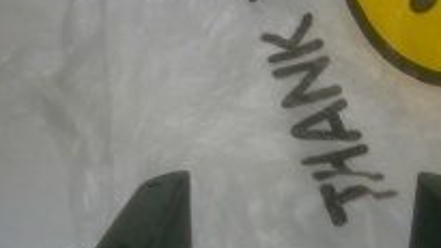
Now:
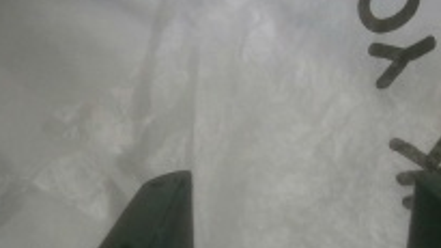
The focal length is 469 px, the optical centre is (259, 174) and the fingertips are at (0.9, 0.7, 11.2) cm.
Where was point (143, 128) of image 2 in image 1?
[67, 56]
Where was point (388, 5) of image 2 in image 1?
out of view
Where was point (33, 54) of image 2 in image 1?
out of view
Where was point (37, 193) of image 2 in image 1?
out of view
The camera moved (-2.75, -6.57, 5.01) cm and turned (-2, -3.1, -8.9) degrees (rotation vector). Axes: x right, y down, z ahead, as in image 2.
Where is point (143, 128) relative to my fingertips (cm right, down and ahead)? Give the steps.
Match in image 1: (67, 56)
Lens distortion: small
With the camera's turn undone = (67, 56) rotated by (2, 3.1, 8.9) degrees = (116, 15)
Shift in y = 15 - 128 = -113 px
Pixels from centre = 15 - 174 = -159 px
Depth = (focal length * move down - pixels from centre * move ahead) / shift = (469 * (-6.57) - (-159) * 5.01) / (-113) = (-3081.33 - (-796.59)) / (-113) = -2284.74 / (-113) = 20.2 cm
Right of the camera = (x - centre x) * depth / focal length = (143 - 259) * 20.2 / 469 = -5.0 cm
Down from the camera = (y - centre y) * depth / focal length = (128 - 174) * 20.2 / 469 = -2.0 cm
From the fingertips = (right, down, depth) - fingertips = (-5.0, -2.0, 20.2) - (0.9, 0.7, 11.2) = (-5.9, -2.7, 9.0) cm
Between the fingers? no
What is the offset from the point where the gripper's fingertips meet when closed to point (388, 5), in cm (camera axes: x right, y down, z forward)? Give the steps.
Match in image 1: out of view, so can't triangulate
Depth: about 23.3 cm
Right of the camera = (x - centre x) * depth / focal length = (388 - 259) * 23.3 / 469 = 6.4 cm
Down from the camera = (y - centre y) * depth / focal length = (5 - 174) * 23.3 / 469 = -8.4 cm
From the fingertips = (right, down, depth) - fingertips = (6.4, -8.4, 23.3) - (0.9, 0.7, 11.2) = (5.5, -9.1, 12.1) cm
Between the fingers? no
